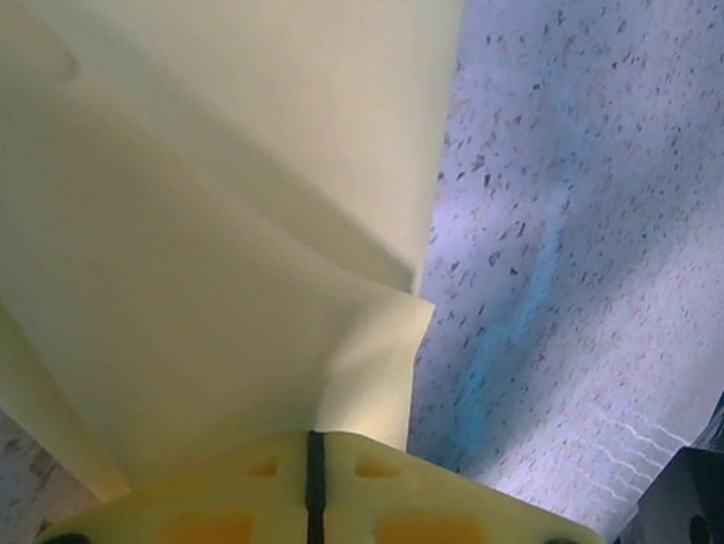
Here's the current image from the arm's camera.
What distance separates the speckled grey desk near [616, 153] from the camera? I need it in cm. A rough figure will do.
16

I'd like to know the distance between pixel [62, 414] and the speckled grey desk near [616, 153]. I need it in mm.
141

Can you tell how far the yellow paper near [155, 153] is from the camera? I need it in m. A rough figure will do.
0.06

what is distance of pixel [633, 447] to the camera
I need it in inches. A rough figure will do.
14

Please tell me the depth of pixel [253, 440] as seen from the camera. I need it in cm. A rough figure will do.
9

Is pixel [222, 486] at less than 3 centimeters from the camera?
no

